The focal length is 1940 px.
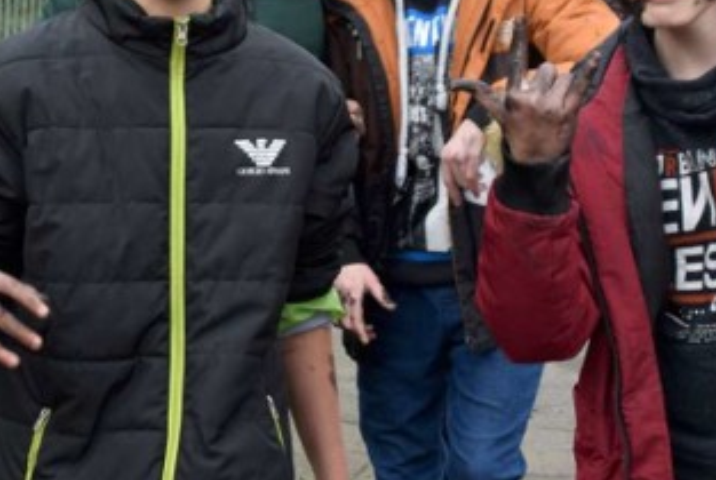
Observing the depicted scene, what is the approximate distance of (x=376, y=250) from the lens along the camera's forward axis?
4.42m

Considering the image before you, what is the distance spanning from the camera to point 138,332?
9.15ft

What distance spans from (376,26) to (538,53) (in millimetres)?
379

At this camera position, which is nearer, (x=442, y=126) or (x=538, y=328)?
(x=538, y=328)

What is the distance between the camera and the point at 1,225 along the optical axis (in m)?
2.85

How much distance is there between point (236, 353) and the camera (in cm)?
283

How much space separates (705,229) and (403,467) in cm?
155

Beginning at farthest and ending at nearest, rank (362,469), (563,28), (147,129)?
(362,469) > (563,28) > (147,129)

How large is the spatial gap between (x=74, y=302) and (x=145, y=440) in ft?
0.73

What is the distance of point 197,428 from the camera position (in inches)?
110

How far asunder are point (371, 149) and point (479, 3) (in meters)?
0.41

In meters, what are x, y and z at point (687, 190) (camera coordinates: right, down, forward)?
(0.54, -0.08, 3.16)

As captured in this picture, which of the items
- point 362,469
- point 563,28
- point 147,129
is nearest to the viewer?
point 147,129

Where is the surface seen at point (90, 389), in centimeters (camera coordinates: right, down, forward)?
(-38, 21, 277)

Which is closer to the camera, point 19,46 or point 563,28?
point 19,46

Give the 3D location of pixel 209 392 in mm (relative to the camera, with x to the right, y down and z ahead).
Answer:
(-214, 219, 2797)

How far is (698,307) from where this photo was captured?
3.18 metres

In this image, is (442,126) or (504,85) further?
(442,126)

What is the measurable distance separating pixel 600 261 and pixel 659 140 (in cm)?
23

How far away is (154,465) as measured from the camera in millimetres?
2767

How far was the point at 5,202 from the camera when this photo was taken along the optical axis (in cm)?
284

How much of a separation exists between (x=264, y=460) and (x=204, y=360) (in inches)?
7.0

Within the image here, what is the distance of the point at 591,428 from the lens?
3244mm
